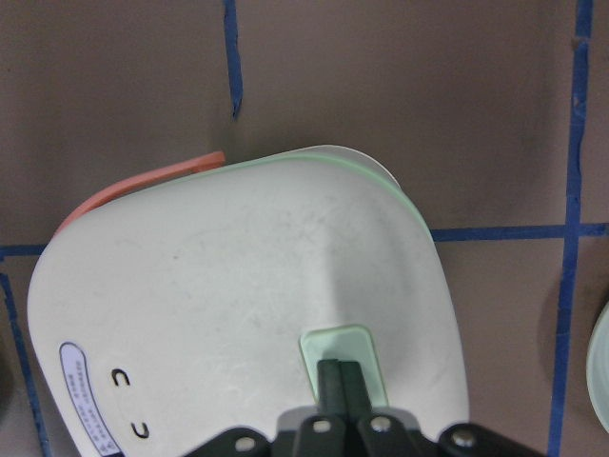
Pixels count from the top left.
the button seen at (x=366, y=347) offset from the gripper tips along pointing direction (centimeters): 0.6
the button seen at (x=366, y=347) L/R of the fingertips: right
